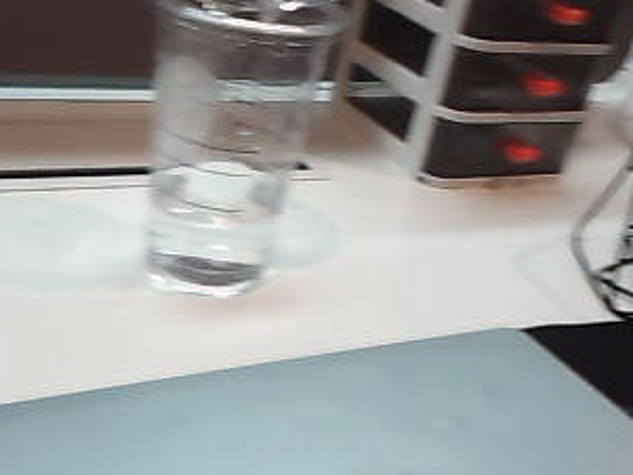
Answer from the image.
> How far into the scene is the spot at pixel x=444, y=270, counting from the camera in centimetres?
about 56.4 cm
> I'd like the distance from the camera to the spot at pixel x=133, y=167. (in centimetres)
about 61.4 cm
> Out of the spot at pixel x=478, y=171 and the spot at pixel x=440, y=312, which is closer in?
the spot at pixel x=440, y=312
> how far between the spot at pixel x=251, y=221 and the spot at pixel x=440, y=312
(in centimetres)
about 11.9 cm
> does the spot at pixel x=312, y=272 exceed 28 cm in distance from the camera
yes
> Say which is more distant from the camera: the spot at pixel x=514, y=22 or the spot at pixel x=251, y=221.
the spot at pixel x=514, y=22
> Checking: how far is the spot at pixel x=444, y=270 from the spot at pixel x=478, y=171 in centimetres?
about 15.2 cm
